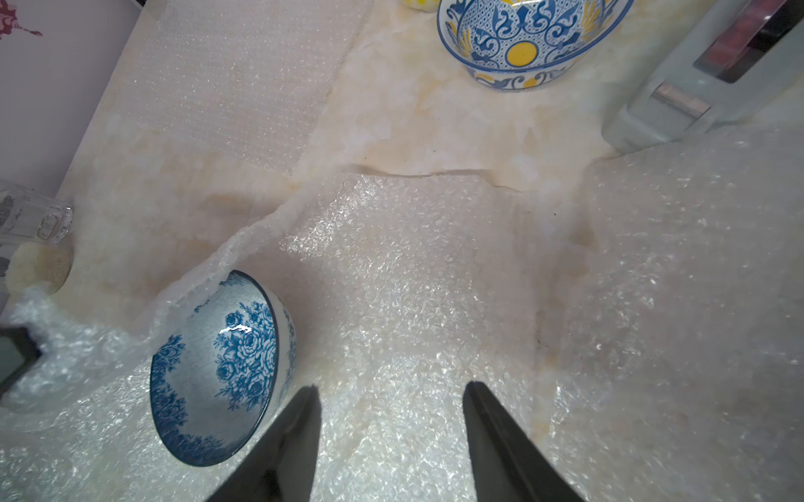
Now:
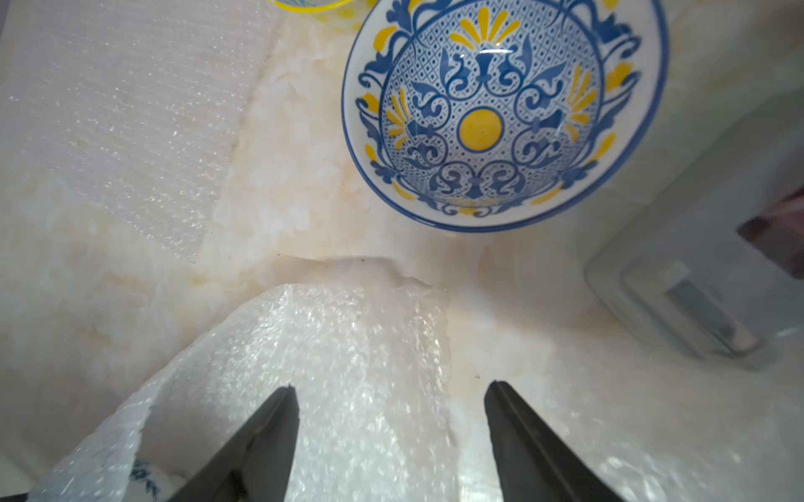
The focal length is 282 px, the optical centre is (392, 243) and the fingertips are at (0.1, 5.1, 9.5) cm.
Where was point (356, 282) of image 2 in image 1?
[428, 167]
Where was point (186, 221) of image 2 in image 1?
[286, 145]
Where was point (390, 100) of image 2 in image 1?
[462, 33]
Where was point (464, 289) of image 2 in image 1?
[514, 157]
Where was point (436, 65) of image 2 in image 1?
[490, 17]
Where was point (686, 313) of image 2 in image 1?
[668, 104]
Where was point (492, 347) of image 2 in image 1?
[539, 190]
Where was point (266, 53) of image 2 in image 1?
[356, 32]
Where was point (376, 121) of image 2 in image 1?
[453, 42]
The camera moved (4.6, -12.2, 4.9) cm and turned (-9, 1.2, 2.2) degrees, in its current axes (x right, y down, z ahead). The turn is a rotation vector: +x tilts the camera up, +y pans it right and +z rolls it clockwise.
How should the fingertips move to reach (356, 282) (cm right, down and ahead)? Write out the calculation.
Same point in image 1: (428, 167)
Lens distortion: small
Without the rotation = (428, 167) rotated by (9, -1.2, -2.2) degrees = (420, 116)
Shift in y = 116 - 282 = -166 px
Pixels from centre = 116 - 243 = -127 px
Depth = (focal length * move down - pixels from centre * move ahead) / shift = (282 * (-12.2) - (-127) * 4.9) / (-166) = (-3440.4 - (-622.3)) / (-166) = -2818.1 / (-166) = 17.0 cm
Right of the camera ~ -2.2 cm
Down from the camera ~ 2.2 cm
Offset = (right, down, depth) - fingertips = (-2.2, 2.2, 17.0) - (0.1, 5.1, 9.5) = (-2.3, -2.9, 7.5) cm
Is that point where the fingertips would close? no
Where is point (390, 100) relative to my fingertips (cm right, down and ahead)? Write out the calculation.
Same point in image 1: (462, 33)
Lens distortion: small, but non-square pixels can throw off triangulation
Depth ~ 14.9 cm
Right of the camera ~ -0.1 cm
Down from the camera ~ -7.1 cm
Offset = (right, down, depth) - fingertips = (-0.1, -7.1, 14.9) - (0.1, 5.1, 9.5) = (-0.2, -12.2, 5.4) cm
Is that point where the fingertips would close? no
